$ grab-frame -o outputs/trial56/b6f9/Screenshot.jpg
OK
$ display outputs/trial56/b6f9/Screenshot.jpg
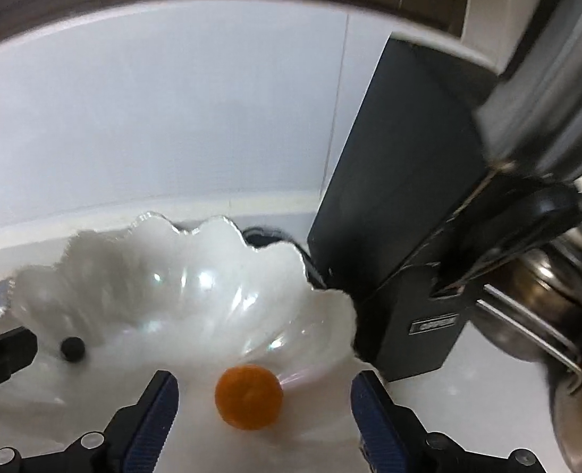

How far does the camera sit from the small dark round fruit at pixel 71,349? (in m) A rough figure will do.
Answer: 0.21 m.
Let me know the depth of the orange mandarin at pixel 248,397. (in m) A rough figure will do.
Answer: I'd estimate 0.18 m.
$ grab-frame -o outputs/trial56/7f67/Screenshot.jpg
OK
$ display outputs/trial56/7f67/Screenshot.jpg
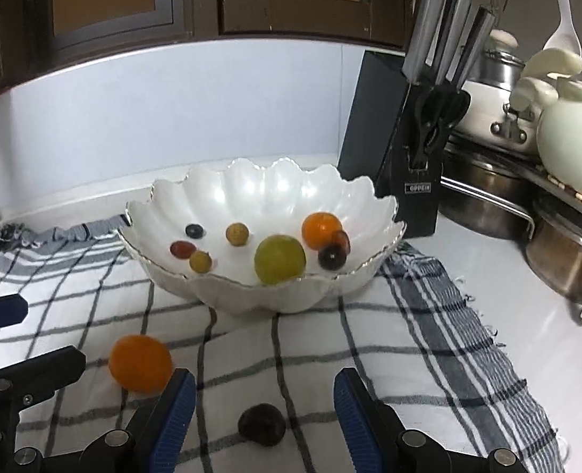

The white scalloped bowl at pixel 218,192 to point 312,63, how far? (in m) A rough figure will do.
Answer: 0.25 m or so.
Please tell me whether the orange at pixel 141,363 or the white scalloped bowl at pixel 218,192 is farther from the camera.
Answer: The white scalloped bowl.
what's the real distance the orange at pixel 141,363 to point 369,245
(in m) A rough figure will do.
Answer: Just about 0.24 m.
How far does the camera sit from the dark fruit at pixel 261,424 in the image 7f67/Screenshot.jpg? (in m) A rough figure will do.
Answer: Estimated at 0.17 m.
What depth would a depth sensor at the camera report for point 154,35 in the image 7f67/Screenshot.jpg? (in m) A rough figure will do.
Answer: Looks like 0.47 m.
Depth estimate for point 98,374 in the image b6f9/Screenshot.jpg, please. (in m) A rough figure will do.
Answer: 0.21 m from the camera.
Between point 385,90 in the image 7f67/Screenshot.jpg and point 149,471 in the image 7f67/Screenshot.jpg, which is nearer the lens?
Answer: point 149,471 in the image 7f67/Screenshot.jpg
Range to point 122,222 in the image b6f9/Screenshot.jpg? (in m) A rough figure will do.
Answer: Point 122,222 in the image b6f9/Screenshot.jpg sits about 0.30 m away.
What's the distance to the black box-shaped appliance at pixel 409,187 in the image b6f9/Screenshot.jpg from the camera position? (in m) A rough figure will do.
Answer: I'd estimate 0.16 m.
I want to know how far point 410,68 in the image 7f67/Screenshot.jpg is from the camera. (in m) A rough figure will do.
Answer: The depth is 0.30 m.
